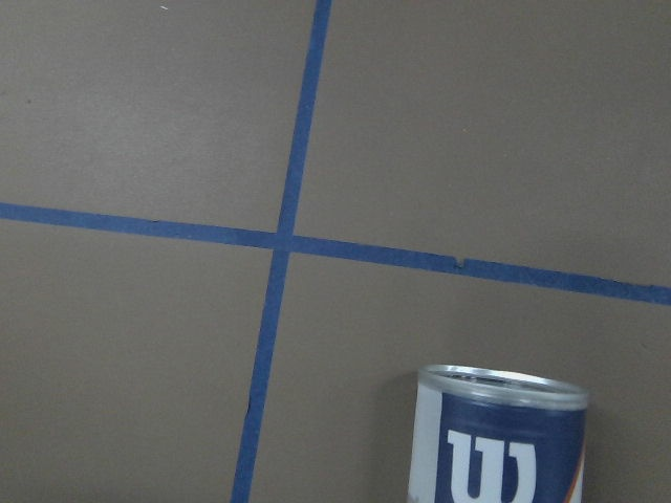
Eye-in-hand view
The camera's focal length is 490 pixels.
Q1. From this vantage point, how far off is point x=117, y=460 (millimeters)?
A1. 276

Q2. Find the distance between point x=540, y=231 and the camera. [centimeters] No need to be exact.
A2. 27

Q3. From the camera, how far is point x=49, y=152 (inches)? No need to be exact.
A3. 12

